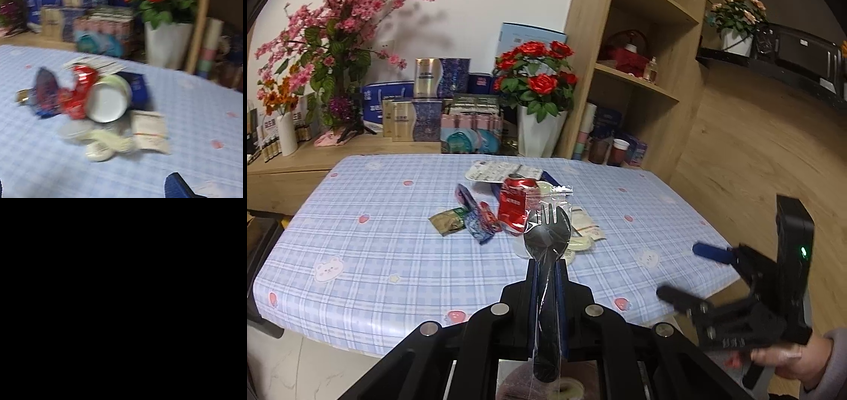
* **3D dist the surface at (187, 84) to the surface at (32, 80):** 17.8 in.
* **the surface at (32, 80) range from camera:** 20.2 in.
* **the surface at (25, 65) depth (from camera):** 23.6 in.
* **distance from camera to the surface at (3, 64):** 23.6 in.
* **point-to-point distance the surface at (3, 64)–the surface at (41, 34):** 19.2 in.
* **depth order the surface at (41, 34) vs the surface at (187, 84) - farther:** The surface at (41, 34).
